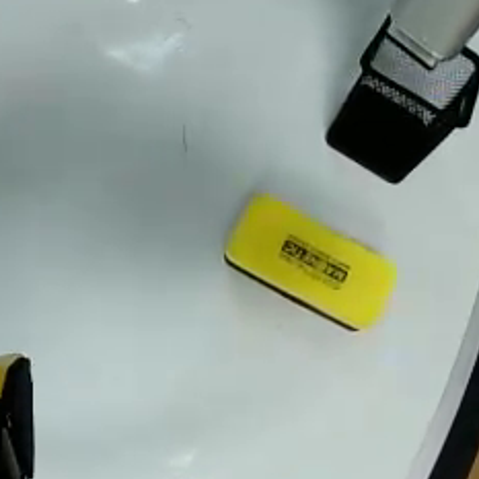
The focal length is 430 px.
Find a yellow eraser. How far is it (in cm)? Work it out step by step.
Position in the image: (290, 251)
Edge pixels: (237, 222), (383, 303)
Size in the image = sqrt((383 - 237)^2 + (303 - 222)^2) = 167 px
Actual size: about 10.9 cm
Depth = focal length * actual size / size in the image = 430 * 10.9 / 167 = 28.1 cm
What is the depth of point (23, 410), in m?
0.07
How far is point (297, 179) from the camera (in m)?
0.33
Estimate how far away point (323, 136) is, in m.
0.34
